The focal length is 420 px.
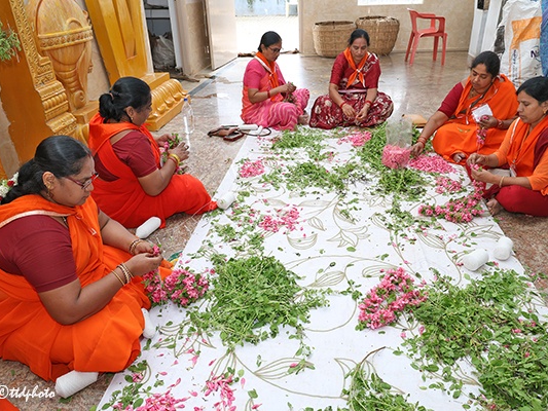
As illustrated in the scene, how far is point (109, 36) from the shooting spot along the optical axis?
454 cm

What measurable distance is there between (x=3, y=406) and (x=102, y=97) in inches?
68.1

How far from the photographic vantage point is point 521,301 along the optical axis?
6.77 ft

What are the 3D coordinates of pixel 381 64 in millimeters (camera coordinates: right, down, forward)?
(2111, -2761, 8113)

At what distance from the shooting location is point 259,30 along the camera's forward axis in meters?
13.5

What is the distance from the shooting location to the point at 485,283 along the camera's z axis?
84.8 inches

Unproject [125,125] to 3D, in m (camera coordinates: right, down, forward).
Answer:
(-0.89, -0.48, 2.54)

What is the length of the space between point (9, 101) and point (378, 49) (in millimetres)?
7315

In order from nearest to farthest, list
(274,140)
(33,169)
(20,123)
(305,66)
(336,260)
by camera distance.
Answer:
(33,169) → (336,260) → (20,123) → (274,140) → (305,66)

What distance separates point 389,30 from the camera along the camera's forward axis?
28.1ft

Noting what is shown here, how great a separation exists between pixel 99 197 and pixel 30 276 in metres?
1.29

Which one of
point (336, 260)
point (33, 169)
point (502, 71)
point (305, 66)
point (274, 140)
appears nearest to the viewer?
point (33, 169)

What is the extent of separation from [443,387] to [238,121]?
402cm

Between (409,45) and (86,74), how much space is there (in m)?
6.48

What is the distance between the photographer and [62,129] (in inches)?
142

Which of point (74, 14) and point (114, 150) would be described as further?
point (74, 14)

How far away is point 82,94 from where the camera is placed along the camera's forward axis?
4083 mm

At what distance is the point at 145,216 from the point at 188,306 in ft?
3.12

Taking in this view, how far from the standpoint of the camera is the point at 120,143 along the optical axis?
2526 millimetres

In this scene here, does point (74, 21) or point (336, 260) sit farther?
point (74, 21)

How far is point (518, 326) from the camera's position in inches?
74.3

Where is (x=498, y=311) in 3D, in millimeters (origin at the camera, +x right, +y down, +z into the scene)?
(1074, 510, 1977)

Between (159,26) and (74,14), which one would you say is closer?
(74,14)
